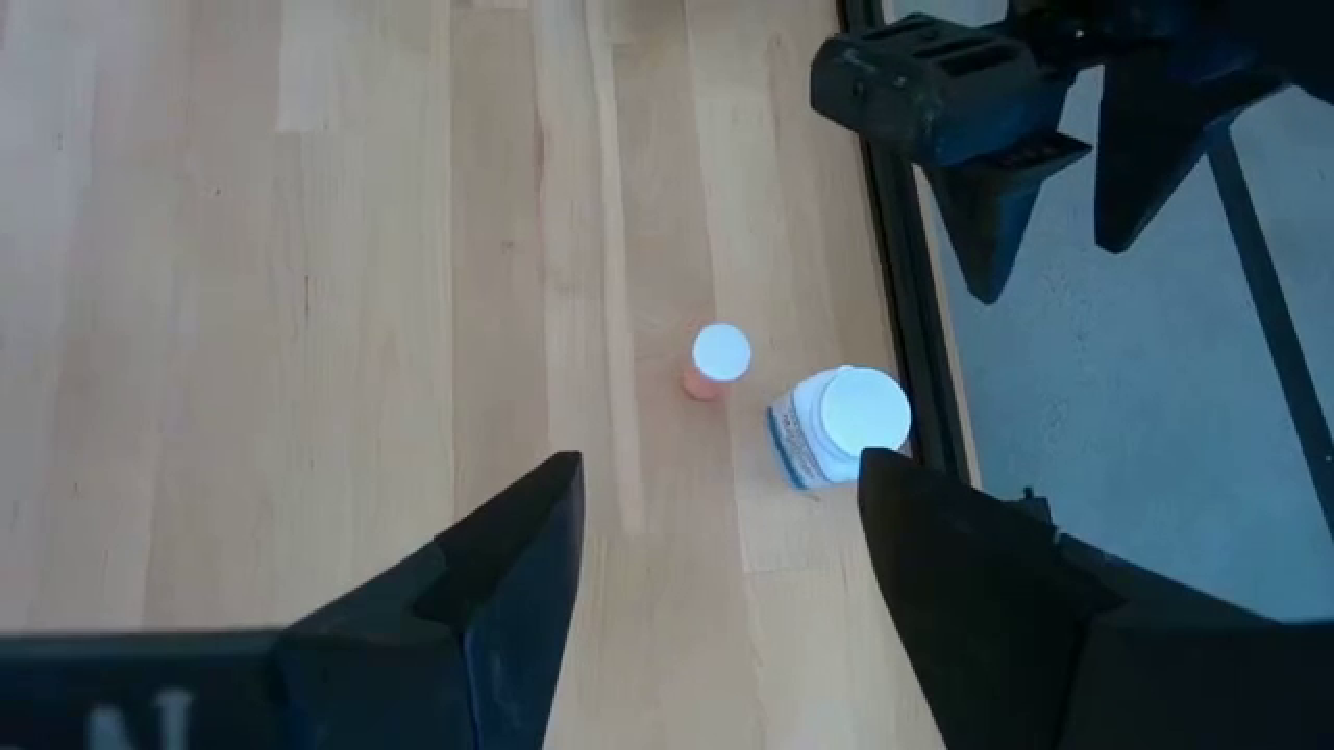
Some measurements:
1. The white cap at (x=720, y=353) to the white bottle at (x=841, y=415), how far? (Unit: mm) Answer in JSON.
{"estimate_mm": 60}
2. How much is the width of the white cap at (x=720, y=353)? (Unit: mm) Answer in JSON.
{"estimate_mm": 26}
